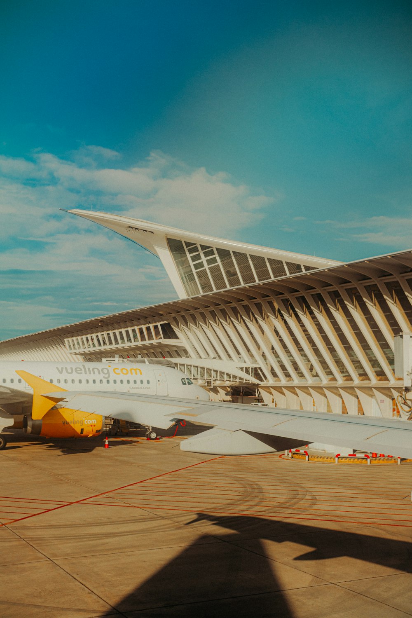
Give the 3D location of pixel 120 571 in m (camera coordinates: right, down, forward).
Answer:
(-1.41, 4.30, 8.22)

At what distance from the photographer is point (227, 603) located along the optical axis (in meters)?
7.12

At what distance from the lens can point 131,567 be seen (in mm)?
8359

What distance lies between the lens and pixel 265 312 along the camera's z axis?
41.1m

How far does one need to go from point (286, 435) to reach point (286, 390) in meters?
36.2

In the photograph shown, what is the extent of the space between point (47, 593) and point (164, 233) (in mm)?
49020

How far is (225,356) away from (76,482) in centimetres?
3321

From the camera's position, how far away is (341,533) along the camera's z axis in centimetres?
1062

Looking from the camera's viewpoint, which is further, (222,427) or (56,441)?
(56,441)

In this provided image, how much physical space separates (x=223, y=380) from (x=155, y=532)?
36812 millimetres

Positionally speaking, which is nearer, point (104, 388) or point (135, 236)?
point (104, 388)

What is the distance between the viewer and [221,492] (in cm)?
1405

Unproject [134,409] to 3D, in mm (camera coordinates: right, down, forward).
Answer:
(-1266, 1788, 8938)

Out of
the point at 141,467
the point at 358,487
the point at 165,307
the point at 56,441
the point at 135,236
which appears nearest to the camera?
the point at 358,487

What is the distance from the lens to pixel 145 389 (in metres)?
27.9

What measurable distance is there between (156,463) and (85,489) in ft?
16.7

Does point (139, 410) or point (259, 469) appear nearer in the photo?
point (139, 410)

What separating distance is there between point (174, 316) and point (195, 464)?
34.0 metres

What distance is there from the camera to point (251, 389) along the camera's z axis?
147ft

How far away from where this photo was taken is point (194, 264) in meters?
53.3

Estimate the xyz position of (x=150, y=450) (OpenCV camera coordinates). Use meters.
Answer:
(-2.54, 6.41, 22.78)

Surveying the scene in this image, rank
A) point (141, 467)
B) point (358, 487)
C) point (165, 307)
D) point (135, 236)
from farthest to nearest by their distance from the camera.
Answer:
point (135, 236) > point (165, 307) > point (141, 467) > point (358, 487)

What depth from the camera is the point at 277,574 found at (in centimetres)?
824
